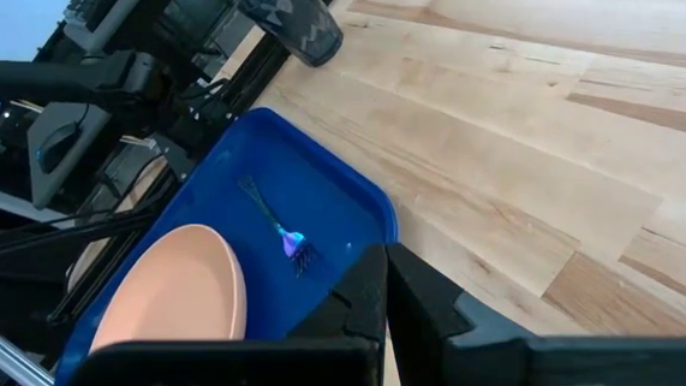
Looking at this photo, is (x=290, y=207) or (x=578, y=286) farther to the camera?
(x=290, y=207)

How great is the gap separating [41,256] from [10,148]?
9.848 ft

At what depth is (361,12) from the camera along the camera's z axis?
0.521 metres

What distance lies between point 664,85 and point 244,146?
1.470 feet

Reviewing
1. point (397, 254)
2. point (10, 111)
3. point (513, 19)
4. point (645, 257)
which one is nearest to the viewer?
point (397, 254)

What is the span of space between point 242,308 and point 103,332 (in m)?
0.240

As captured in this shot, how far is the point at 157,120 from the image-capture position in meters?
0.518

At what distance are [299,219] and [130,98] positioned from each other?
0.879 ft

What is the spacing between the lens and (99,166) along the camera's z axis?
0.863 metres

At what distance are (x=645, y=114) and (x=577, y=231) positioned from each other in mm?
92

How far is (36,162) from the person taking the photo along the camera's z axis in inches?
36.59

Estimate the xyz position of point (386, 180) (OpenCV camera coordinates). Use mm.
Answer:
(40, -11, 363)

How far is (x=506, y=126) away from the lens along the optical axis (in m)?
0.312

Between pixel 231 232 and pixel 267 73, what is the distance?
0.840 feet

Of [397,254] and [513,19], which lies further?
[513,19]

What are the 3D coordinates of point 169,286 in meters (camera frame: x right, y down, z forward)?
(-0.210, 0.114, 0.477)

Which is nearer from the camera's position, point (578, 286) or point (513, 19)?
point (578, 286)

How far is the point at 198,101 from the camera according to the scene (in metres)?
0.613

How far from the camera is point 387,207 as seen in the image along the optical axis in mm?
319

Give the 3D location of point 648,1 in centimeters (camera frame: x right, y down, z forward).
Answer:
(23.0, -14.4, 28.6)

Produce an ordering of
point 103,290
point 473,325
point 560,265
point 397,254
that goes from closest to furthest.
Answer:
point 473,325 < point 397,254 < point 560,265 < point 103,290

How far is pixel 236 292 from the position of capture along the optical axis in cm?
35.6

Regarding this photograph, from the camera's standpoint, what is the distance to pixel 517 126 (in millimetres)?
306
